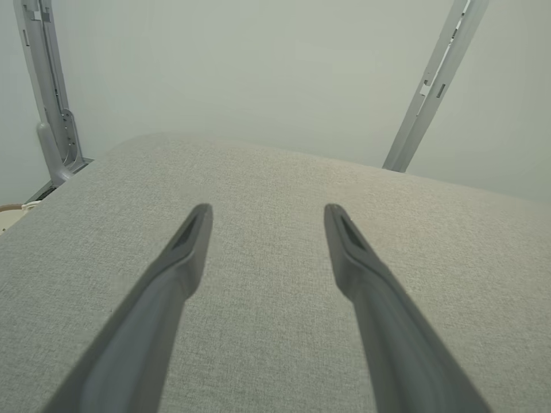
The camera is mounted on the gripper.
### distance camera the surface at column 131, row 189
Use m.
0.348

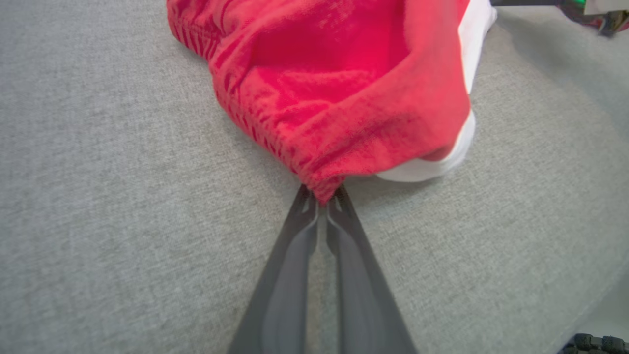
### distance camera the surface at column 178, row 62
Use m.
0.127

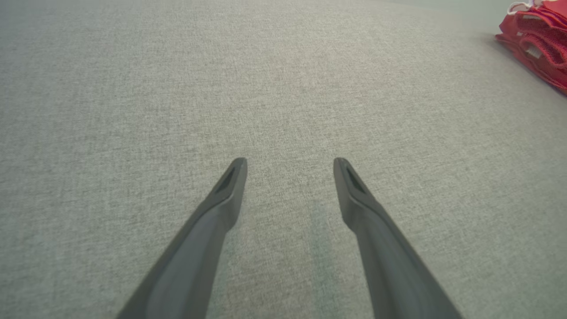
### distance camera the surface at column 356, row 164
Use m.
0.147

